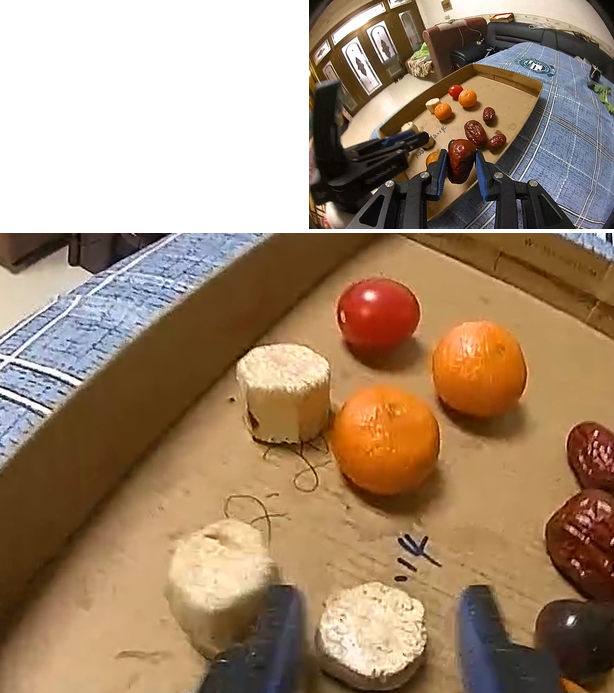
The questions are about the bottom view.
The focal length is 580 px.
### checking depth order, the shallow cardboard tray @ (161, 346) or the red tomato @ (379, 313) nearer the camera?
The shallow cardboard tray.

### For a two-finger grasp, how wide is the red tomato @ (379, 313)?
3.2 cm.

